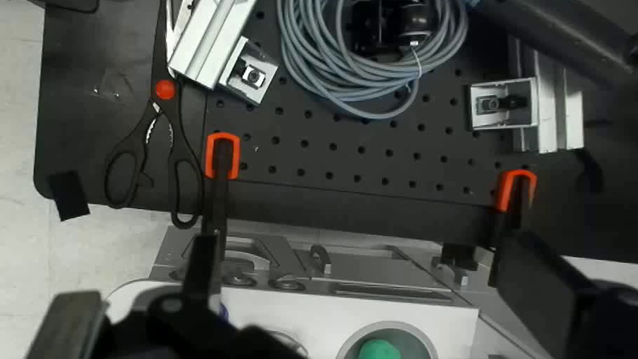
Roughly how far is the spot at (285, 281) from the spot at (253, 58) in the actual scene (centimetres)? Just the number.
43.4

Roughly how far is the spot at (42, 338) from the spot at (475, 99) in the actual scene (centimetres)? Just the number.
43.9

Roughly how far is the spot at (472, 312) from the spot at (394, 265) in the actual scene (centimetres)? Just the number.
19.8

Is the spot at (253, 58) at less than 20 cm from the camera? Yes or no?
no

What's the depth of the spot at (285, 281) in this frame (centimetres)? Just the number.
78.4

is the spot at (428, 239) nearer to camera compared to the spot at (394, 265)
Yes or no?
yes

